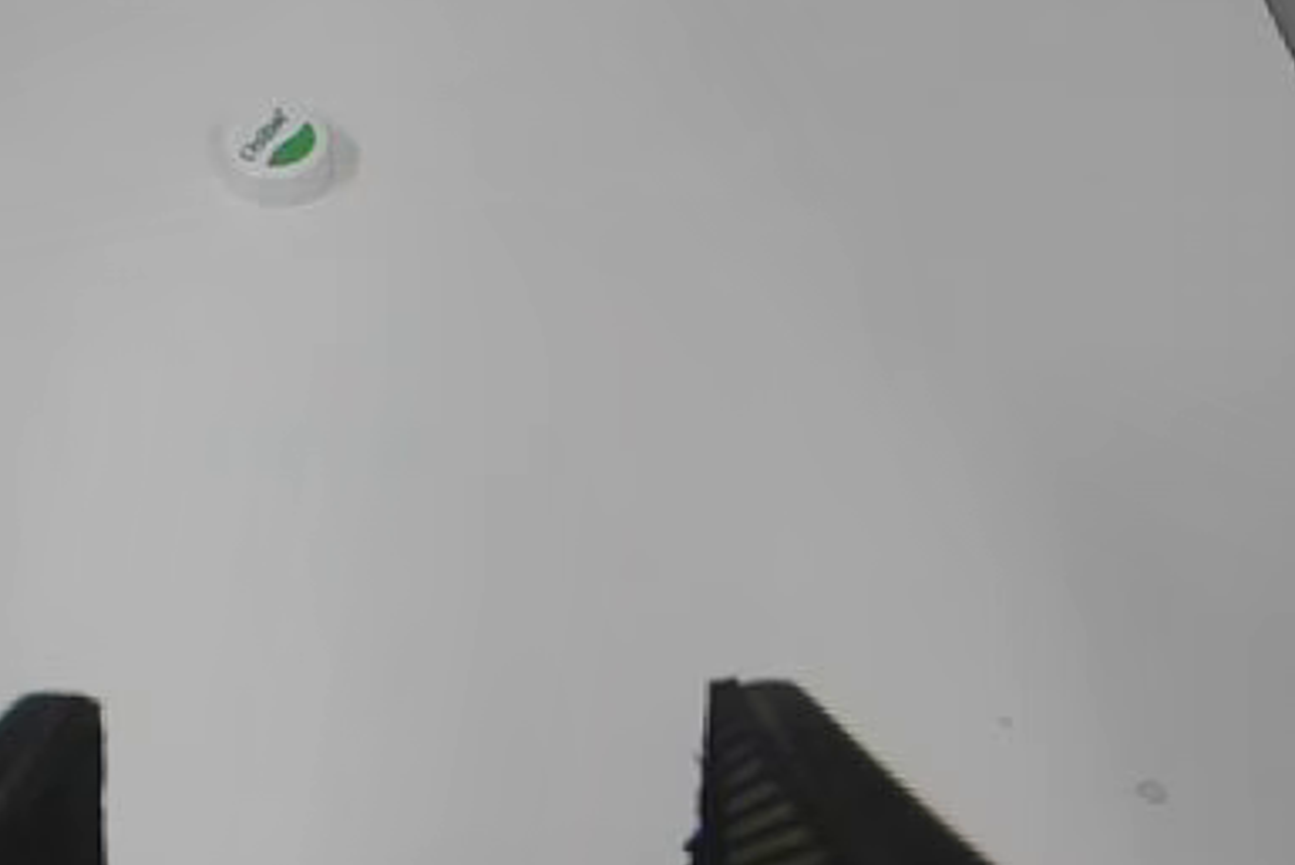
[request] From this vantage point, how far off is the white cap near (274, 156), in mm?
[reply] 471 mm
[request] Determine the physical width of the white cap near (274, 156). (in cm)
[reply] 3.2 cm
